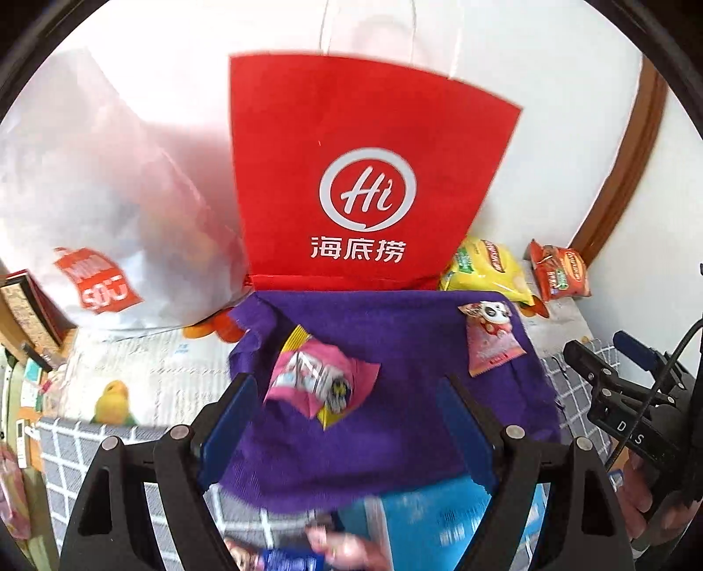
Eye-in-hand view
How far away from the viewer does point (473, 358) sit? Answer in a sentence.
The depth is 292 mm.

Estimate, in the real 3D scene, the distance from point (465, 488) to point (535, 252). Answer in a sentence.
I'd say 457 mm.

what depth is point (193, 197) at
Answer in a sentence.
The depth is 223 mm.

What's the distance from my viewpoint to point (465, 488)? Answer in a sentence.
I'd estimate 160 mm.

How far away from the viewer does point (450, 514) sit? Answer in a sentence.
Point (450, 514) sits about 146 mm away.

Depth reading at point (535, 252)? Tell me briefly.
Looks like 428 mm.

